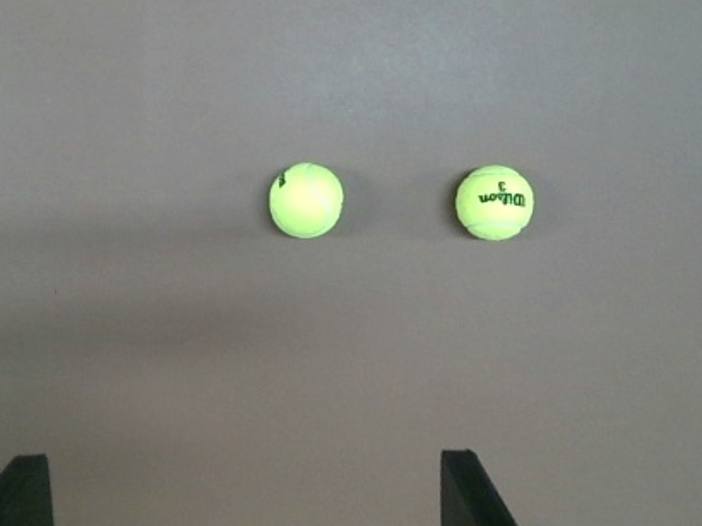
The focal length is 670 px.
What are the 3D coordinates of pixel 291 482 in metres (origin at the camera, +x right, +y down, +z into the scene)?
(-0.062, 0.225, 0.692)

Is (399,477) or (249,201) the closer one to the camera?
(249,201)

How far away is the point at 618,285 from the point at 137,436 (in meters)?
0.504

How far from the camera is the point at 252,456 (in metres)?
0.683

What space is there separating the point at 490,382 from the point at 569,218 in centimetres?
18.0

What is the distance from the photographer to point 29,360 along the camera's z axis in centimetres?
64.3

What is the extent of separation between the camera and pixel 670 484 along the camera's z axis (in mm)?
726

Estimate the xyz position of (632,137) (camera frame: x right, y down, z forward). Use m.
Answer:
(0.267, -0.120, 0.650)

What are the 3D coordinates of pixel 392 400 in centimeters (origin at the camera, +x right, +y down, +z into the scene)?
(4.1, 13.7, 68.3)

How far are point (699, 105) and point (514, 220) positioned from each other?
22.4 centimetres

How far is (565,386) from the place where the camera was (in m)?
0.696

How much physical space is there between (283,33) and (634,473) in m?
0.567

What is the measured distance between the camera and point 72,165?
1.995 feet

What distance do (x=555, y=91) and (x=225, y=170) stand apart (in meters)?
0.321

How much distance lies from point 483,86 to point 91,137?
374mm

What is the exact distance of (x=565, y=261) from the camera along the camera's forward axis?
669 mm

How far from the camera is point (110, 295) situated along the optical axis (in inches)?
25.07

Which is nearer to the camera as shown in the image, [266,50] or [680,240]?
[266,50]

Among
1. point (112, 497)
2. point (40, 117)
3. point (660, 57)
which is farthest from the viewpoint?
point (112, 497)

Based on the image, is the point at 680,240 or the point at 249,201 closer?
the point at 249,201

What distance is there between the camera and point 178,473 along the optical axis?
2.230 feet

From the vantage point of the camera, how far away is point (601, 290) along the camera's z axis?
67.8 cm

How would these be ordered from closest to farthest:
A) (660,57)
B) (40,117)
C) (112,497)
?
(40,117), (660,57), (112,497)
